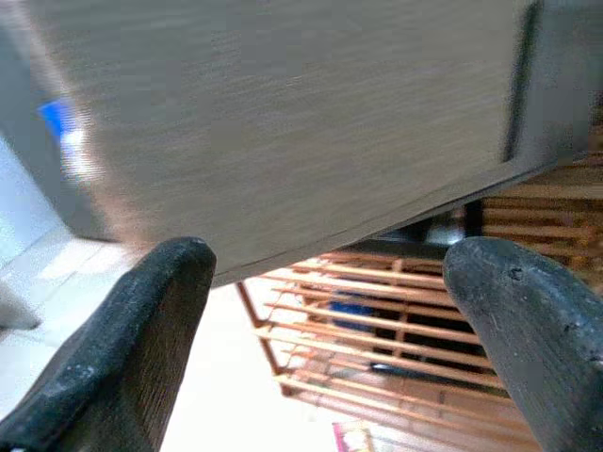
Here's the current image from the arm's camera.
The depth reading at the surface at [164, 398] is 7.2 centimeters.
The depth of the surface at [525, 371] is 7.5 centimeters.
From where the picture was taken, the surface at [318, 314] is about 77.4 centimeters away.
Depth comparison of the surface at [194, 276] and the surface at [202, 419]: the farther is the surface at [202, 419].
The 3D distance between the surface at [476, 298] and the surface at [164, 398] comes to 7.2 centimeters.
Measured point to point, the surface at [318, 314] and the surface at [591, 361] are 73.6 centimeters apart.
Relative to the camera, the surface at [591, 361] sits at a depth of 5.8 centimeters.
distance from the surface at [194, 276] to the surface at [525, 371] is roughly 7.2 centimeters
